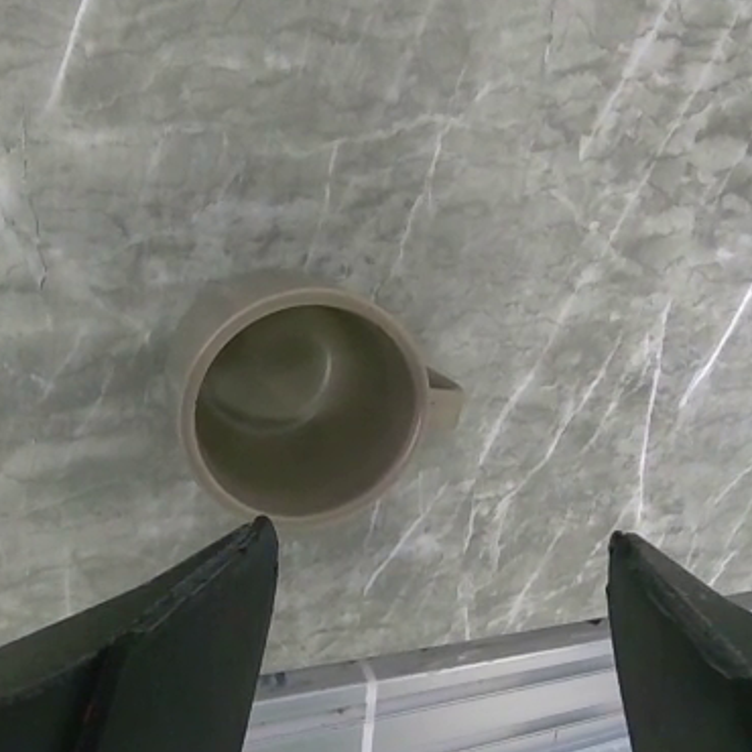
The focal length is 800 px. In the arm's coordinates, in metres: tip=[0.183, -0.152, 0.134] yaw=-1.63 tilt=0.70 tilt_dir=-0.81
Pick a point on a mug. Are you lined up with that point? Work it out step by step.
Mug: pixel (309, 395)
Where the gripper would land if lowered straight down: (264, 376)
Gap right in the image ≈ 0.014 m
Gap up in the image ≈ -0.007 m
Image right, in the arm's axes = (cos(yaw), sin(yaw)) = (cos(-1.63), sin(-1.63)) = (-0.059, -0.998)
Image up, in the arm's axes = (-sin(yaw), cos(yaw)) = (0.998, -0.059)
Move = gap right × image right + gap up × image up = 0.014 × (-0.059, -0.998) + (-0.007) × (0.998, -0.059) = (-0.008, -0.014) m
New position = tip + move = (0.183, -0.152) + (-0.008, -0.014) = (0.175, -0.166) m
Distance to move = √((-0.008)² + (-0.014)²) = 0.016 m
Lined up (within 0.02 m)? 0.016 < 0.02, so yes
